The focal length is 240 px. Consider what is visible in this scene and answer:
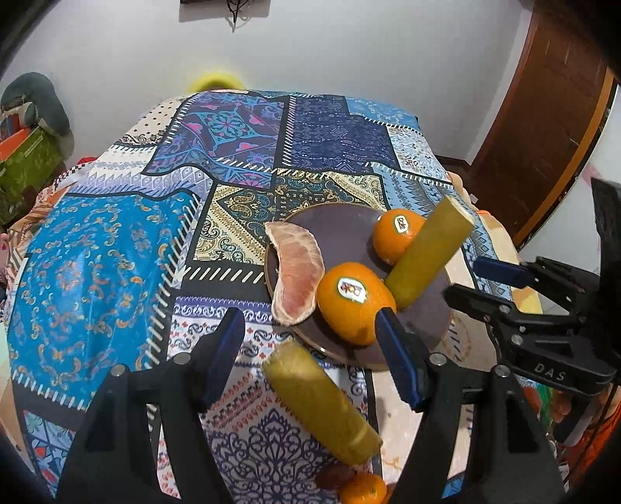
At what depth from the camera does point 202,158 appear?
273 mm

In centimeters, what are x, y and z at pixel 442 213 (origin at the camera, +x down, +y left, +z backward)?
(-2.8, -10.1, -16.3)

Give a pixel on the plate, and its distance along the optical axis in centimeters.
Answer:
[342, 228], 26.5 centimeters

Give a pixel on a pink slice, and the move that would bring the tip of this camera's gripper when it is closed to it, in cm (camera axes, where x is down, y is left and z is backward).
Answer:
[297,279], offset (-1.2, 1.0, -4.8)

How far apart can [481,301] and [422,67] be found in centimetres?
158.1

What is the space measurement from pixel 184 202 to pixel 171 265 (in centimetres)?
7.3

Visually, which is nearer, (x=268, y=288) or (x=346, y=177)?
(x=268, y=288)

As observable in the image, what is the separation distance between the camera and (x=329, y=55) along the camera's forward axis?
91.4cm

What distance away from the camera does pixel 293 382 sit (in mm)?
137

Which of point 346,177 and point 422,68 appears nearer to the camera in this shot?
point 346,177

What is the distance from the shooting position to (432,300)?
0.218 meters

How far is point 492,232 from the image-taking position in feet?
1.051

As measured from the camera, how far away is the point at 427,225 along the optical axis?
17.7cm

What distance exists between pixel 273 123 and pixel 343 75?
984 millimetres

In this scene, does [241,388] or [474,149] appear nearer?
[241,388]

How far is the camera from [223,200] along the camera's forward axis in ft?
0.881

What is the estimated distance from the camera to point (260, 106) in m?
0.403

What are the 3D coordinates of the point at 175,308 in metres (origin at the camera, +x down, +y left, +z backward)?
(0.050, 0.116, -0.176)

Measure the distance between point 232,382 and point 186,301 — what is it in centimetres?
7.9

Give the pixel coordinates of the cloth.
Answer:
[97, 263]
